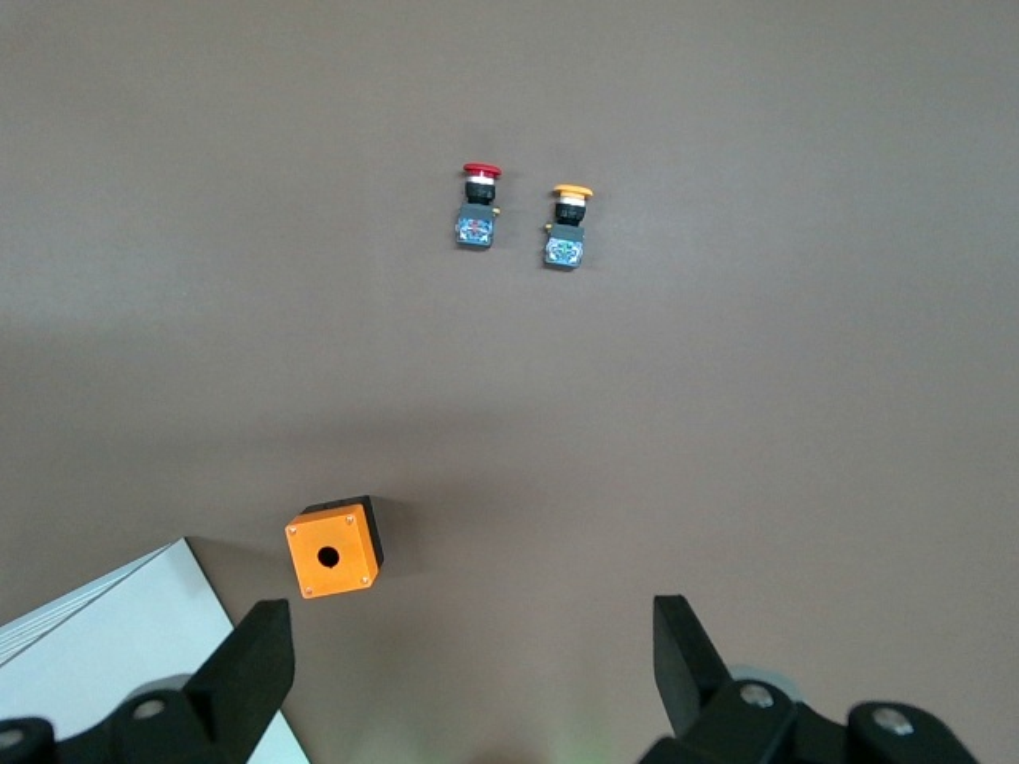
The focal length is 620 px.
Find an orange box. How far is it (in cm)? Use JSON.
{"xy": [335, 540], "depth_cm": 60.3}
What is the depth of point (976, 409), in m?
0.65
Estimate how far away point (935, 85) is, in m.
0.60
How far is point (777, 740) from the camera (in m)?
0.09
